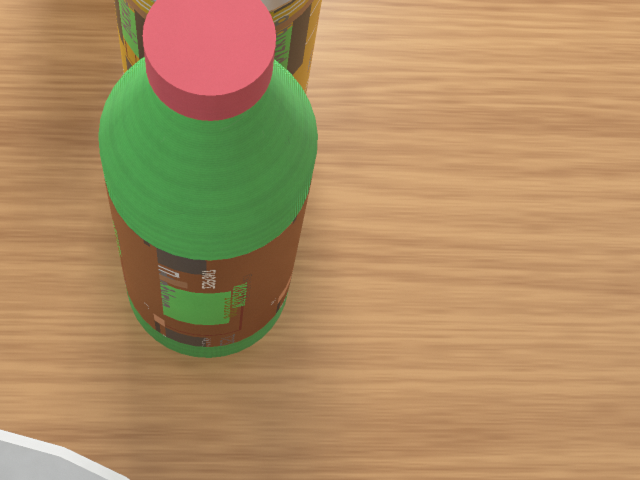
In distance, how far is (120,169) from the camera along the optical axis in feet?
1.040

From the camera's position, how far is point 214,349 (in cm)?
42.5

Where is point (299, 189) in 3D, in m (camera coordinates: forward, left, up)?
(0.325, 0.005, 0.013)

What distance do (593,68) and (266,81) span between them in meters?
0.238

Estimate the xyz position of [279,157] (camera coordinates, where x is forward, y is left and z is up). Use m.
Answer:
(0.312, 0.010, 0.021)

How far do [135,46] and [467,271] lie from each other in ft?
0.491

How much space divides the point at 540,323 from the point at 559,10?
0.132m

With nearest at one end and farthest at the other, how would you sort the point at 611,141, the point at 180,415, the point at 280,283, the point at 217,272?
the point at 217,272
the point at 280,283
the point at 180,415
the point at 611,141

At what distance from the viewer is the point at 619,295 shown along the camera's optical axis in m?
0.456

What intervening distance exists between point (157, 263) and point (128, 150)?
0.155 feet

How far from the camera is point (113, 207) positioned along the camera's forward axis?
0.342m

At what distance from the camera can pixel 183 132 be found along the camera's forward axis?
0.295 metres

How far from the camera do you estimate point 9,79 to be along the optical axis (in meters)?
0.464

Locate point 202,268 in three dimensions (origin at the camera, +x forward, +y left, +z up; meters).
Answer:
(0.342, 0.033, -0.008)

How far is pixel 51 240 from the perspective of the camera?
444 mm

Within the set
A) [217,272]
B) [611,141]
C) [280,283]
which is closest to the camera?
[217,272]

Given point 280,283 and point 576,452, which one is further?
point 576,452

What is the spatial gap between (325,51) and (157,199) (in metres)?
0.183

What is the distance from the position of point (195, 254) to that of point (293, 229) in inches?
1.30

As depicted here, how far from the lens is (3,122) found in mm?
458

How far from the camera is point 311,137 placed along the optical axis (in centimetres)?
32.7

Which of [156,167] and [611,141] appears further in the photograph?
[611,141]

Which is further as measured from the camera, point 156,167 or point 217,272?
point 217,272
